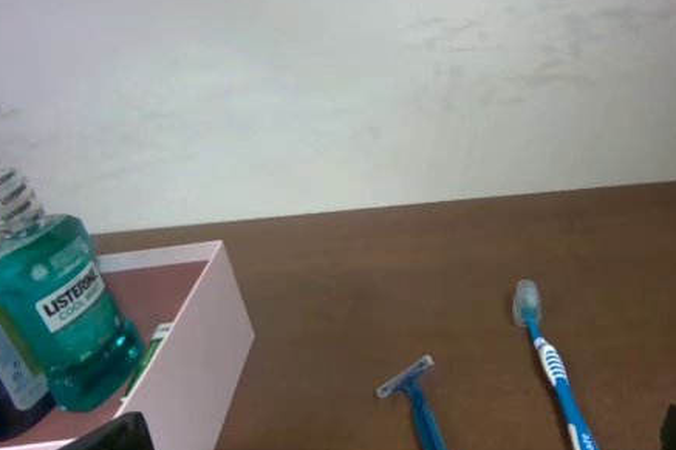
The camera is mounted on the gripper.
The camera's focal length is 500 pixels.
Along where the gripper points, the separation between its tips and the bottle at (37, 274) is 216 millimetres.
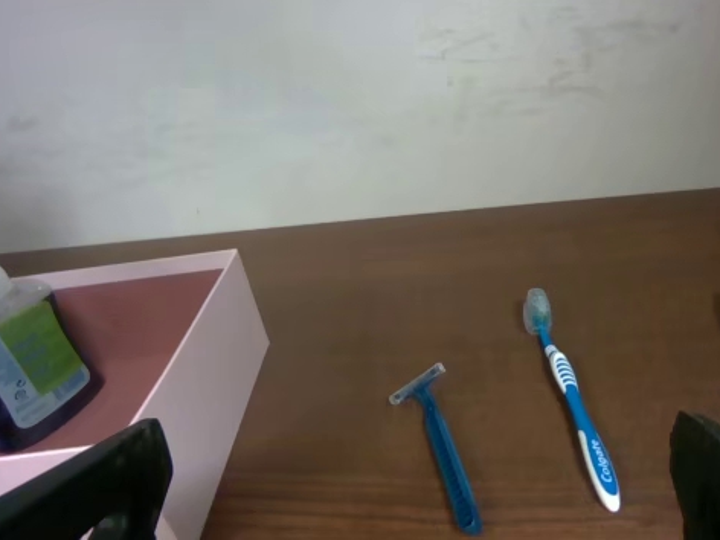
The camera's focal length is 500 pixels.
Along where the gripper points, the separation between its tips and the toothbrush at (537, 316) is 262 millimetres.
